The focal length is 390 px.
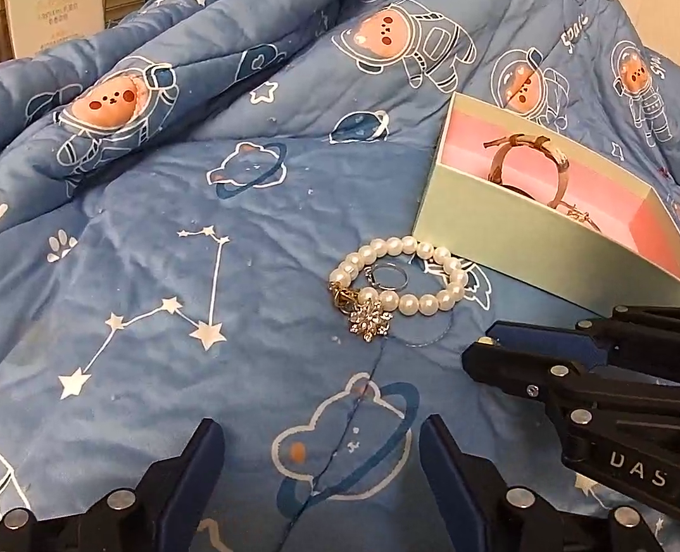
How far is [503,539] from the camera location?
0.193 feet

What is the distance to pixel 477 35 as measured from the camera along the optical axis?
0.876ft

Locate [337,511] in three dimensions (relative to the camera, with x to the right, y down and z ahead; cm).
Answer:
(0.0, 7.3, 10.5)

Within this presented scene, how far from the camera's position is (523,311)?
188 mm

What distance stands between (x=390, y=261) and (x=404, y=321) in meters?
0.041

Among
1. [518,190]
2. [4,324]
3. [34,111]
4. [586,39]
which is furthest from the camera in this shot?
[586,39]

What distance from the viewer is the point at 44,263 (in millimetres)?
143

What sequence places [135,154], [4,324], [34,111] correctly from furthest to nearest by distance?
[135,154], [34,111], [4,324]

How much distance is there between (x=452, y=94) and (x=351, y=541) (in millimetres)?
318

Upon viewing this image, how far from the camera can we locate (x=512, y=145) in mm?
231

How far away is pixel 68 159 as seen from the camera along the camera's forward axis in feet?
0.527

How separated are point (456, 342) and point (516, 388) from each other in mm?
38

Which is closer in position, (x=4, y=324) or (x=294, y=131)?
(x=4, y=324)

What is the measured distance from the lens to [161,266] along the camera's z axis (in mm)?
159

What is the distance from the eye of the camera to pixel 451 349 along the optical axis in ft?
0.540

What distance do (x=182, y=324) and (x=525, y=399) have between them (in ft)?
0.480

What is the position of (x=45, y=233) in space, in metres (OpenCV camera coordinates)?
(-0.144, -0.026, 0.151)

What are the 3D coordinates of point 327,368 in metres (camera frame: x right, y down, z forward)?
(-0.005, 0.035, 0.144)

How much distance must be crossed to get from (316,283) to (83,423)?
11.4 cm

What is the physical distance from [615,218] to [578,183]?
0.171 feet

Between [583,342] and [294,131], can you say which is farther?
[294,131]

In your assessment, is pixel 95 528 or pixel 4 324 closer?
pixel 95 528

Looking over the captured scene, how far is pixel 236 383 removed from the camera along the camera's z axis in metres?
0.130
